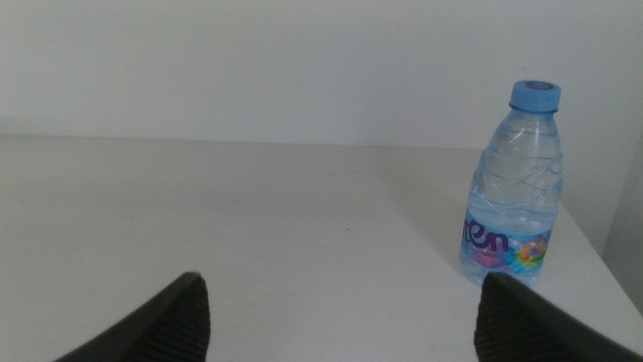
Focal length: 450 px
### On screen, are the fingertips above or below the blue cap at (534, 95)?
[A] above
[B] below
B

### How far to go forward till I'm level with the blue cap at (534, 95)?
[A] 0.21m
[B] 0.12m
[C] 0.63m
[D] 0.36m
A

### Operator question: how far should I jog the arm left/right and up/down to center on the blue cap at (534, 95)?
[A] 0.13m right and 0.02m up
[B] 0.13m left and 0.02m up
A

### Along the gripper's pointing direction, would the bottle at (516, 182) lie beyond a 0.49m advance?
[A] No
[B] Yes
A

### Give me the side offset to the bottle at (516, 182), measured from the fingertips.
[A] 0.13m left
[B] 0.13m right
B

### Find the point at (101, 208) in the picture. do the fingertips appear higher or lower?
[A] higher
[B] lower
B

